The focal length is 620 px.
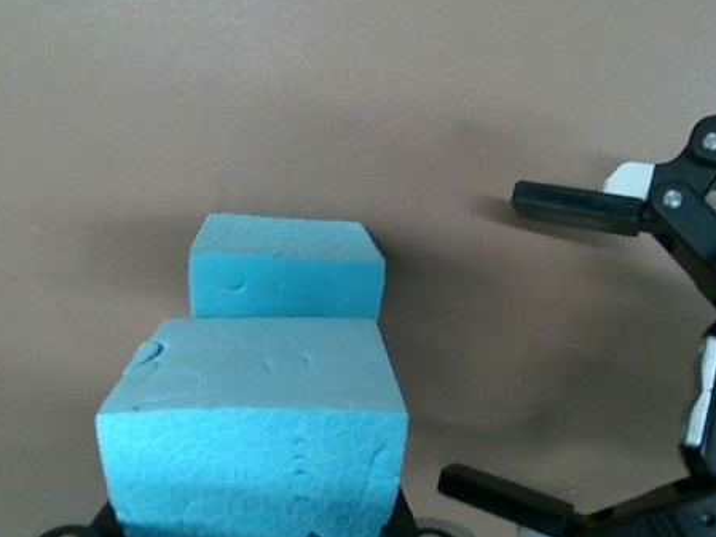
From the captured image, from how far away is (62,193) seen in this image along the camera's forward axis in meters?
0.22

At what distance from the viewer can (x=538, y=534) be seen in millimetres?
193

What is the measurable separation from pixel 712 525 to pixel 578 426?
133 mm

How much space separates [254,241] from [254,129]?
5.6 centimetres

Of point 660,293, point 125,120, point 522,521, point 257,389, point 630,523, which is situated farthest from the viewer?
point 660,293

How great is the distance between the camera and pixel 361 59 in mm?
224

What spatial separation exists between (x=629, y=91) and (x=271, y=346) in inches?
6.95

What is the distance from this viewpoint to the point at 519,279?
0.26 metres

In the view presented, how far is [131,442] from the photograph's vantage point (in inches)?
4.49

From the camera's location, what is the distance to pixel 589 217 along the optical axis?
0.19 m

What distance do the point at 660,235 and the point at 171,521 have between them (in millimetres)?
140

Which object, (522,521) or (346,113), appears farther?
(346,113)

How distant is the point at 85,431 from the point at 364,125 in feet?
0.55

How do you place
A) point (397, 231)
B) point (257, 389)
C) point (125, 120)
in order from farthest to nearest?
1. point (397, 231)
2. point (125, 120)
3. point (257, 389)

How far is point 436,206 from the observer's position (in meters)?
0.24

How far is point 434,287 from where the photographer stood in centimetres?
25.3

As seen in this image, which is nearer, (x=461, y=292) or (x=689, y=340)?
(x=461, y=292)

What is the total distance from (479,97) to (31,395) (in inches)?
8.39

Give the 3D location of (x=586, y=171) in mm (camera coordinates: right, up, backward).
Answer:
(88, 38, -248)

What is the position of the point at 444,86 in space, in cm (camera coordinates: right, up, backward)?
(3.2, 6.7, -23.1)

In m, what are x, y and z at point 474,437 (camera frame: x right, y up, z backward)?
(0.050, -0.073, -0.276)

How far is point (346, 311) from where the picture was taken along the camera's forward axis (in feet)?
0.60
